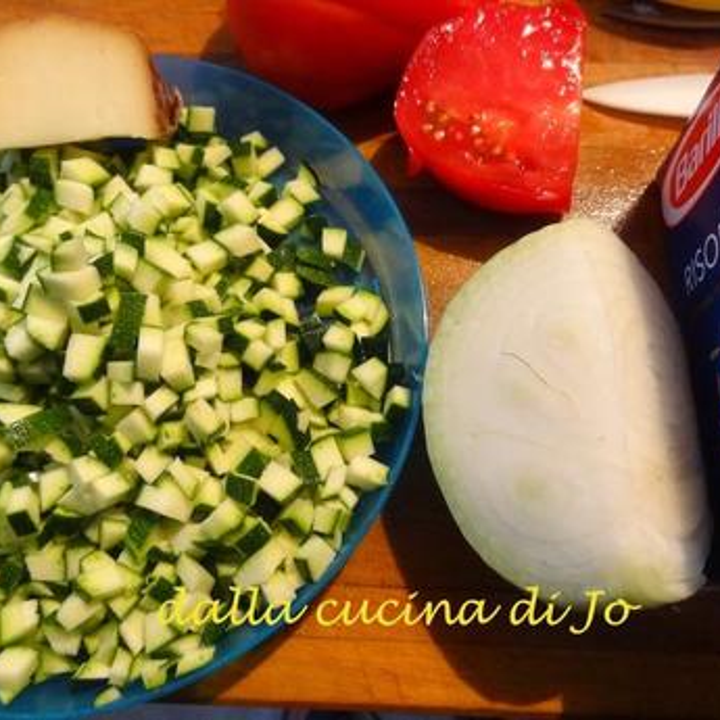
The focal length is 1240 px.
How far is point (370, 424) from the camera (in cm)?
38.3
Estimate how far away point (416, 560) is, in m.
0.40
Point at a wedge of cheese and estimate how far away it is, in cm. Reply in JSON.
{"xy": [57, 86], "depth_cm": 40.3}
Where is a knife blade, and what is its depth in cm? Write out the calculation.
Pixel: (652, 94)
Opposite edges: (583, 99), (704, 92)
Size in pixels = √((704 − 583)² + (99 − 92)²) = 121 px
True size ≈ 4.4 cm
Depth = focal length × true size ÷ size in pixels = 1240 × 4.4 ÷ 121 = 45.1 cm
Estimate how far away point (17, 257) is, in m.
0.38
